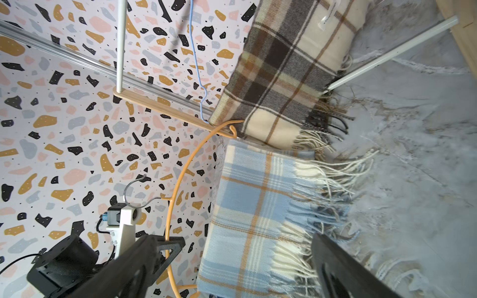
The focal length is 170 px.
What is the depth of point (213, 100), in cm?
87.2
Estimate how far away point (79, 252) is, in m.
0.289
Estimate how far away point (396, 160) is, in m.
0.288
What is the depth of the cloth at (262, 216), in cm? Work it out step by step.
Actual size ≈ 25.2 cm
Edges: (215, 205), (333, 233)
Size in the image = sqrt((333 - 215)^2 + (233 - 205)^2) = 121 px
Depth = focal length * actual size / size in the image = 170 * 25.2 / 121 = 35.4 cm
